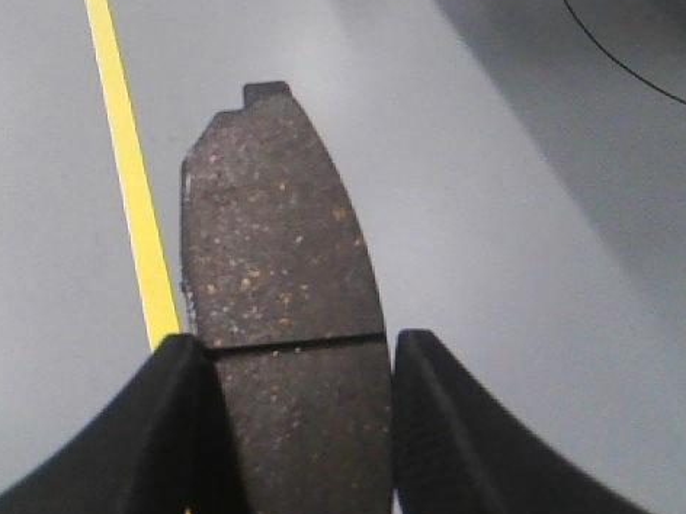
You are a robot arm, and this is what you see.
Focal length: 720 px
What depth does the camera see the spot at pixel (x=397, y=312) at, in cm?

I'd estimate 139.1 cm.

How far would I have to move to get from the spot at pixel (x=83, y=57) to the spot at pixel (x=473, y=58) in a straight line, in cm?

I'd say 105.3 cm.

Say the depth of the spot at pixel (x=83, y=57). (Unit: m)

The depth is 1.658 m.

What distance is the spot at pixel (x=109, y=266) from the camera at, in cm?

The camera is 130.8 cm from the spot at pixel (x=109, y=266).

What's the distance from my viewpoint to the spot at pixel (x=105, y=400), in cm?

It's about 114.4 cm away.

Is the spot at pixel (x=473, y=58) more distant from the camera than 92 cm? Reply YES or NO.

YES

